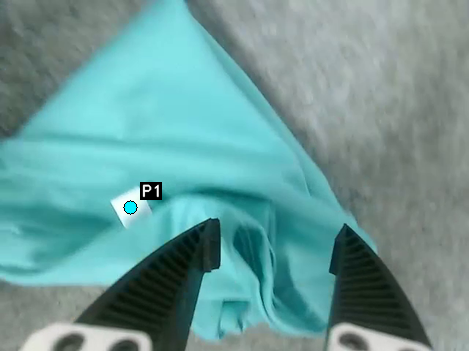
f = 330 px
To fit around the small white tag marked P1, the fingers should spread 1.7 cm.
